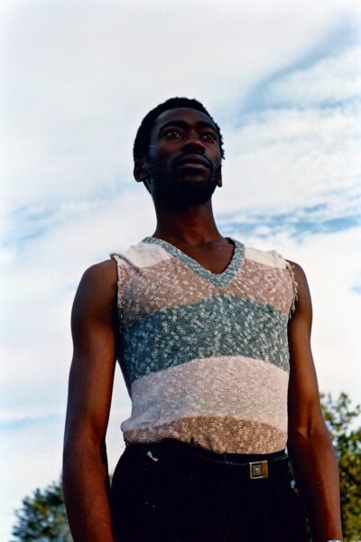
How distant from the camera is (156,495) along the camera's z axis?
10.5 ft

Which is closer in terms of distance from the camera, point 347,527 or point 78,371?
point 78,371

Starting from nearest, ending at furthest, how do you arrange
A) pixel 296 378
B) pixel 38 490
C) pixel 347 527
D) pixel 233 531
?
pixel 233 531
pixel 296 378
pixel 347 527
pixel 38 490

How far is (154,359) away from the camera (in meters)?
3.42

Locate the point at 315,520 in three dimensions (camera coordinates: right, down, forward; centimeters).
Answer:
(56, 104, 354)

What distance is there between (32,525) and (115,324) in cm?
2401

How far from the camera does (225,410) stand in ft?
10.7

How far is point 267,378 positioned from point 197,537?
68 centimetres

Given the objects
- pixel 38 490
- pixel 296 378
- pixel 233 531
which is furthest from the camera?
pixel 38 490

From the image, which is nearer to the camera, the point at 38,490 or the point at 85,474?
the point at 85,474

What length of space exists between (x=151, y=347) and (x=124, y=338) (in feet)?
0.56

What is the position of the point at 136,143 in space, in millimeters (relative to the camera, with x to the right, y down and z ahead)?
(-232, -676, 4492)

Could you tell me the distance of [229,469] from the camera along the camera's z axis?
127 inches

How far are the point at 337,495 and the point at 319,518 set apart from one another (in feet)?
0.44

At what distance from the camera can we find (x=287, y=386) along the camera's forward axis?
358cm

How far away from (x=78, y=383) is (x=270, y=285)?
36.6 inches

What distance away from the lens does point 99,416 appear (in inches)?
136

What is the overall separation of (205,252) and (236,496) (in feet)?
3.78

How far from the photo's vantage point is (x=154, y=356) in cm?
342

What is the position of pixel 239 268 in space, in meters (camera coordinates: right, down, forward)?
(0.26, -0.01, 3.71)

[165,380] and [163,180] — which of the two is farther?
[163,180]

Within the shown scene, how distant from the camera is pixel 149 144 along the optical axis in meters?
4.25

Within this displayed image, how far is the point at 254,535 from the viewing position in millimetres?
3203
